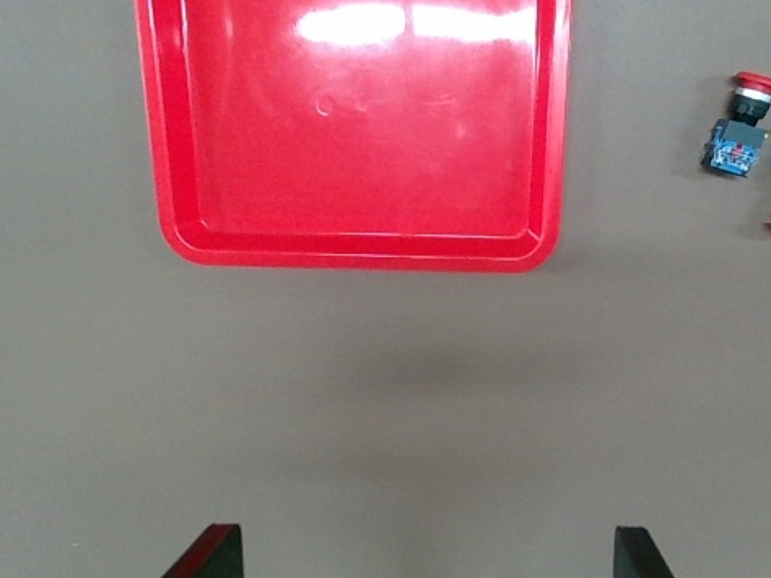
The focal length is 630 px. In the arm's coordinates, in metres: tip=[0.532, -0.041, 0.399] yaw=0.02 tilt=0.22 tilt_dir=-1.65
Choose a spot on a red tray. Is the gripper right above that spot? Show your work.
Red tray: at (355, 78)
Spot straight below the gripper: (466, 233)
Error right in the picture ≈ -0.087 m
Error up in the picture ≈ 0.129 m
Picture right, in the arm's axes = (cos(yaw), sin(yaw)) = (cos(0.02), sin(0.02)) = (1.000, 0.020)
Picture up, in the arm's axes = (-sin(yaw), cos(yaw)) = (-0.020, 1.000)
Move = error right × picture right + error up × picture up = -0.087 × (1.000, 0.020) + 0.129 × (-0.020, 1.000) = (-0.090, 0.127) m
Target = tip + move = (0.532, -0.041) + (-0.090, 0.127) = (0.442, 0.086) m
Distance to move = √((-0.090)² + 0.127²) = 0.156 m
Lined up (within 0.02 m)? 0.156 ≥ 0.02, so no
